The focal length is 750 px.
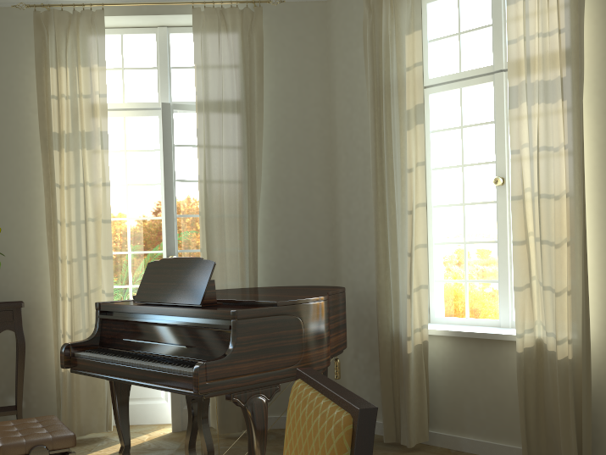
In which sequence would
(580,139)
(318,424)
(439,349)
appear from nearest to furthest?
(318,424) < (580,139) < (439,349)

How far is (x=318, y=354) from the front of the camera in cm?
436

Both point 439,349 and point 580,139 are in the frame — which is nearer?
point 580,139

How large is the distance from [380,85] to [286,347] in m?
2.33

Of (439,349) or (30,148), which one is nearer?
(439,349)

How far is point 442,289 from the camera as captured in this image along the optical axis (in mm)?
5742

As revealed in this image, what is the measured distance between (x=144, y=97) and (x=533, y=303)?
374cm

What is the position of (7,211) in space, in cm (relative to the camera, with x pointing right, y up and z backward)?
(-239, 13, -628)

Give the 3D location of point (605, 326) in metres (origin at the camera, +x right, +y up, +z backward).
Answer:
(1.84, -0.60, -4.45)

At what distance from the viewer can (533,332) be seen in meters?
4.67

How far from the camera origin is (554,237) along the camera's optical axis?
4.48 meters

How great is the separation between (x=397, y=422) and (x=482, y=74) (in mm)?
2641

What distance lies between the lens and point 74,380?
6.01 metres

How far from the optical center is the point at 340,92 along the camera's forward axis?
612cm

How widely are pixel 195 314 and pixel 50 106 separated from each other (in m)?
2.79

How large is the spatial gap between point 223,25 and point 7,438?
11.8ft

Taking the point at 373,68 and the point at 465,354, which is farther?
the point at 373,68

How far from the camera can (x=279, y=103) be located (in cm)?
622

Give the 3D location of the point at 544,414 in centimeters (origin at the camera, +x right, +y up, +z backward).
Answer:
(154, -120, -467)

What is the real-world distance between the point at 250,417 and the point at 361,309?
213cm

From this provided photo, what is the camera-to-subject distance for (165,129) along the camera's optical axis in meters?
6.24

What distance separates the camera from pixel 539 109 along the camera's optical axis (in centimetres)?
460

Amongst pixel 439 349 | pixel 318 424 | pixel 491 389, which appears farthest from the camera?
pixel 439 349
